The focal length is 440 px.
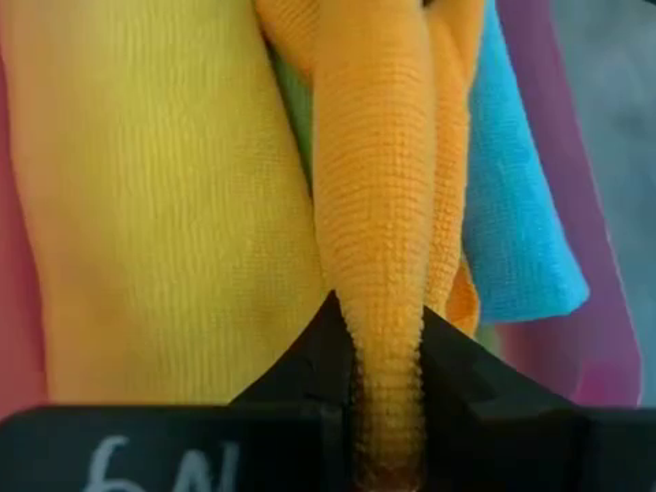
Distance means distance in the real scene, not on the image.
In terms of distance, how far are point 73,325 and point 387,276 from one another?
0.279 feet

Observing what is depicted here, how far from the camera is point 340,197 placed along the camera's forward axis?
0.304 feet

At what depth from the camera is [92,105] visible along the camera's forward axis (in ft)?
0.382

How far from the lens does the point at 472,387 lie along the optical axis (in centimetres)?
6.3

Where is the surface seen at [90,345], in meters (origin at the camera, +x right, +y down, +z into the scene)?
(-0.061, 0.026, 0.113)

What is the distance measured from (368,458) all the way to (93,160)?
99 mm

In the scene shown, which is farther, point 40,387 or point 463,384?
point 40,387

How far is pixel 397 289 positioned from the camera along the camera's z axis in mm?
85

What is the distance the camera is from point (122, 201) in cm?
11.5

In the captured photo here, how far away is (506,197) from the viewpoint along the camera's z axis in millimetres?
145

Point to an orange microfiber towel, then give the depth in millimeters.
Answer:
(381, 164), 91 millimeters

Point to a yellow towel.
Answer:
(157, 205)

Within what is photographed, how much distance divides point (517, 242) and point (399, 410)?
0.095 m

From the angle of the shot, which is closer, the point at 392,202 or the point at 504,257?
the point at 392,202

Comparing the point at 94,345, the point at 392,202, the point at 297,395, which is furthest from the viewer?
the point at 94,345

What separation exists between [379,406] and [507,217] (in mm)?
94

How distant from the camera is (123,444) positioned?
3.4cm

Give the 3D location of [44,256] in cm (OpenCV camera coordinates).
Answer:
(-7.6, 0.3, 11.8)

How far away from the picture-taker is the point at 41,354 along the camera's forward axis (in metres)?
0.128
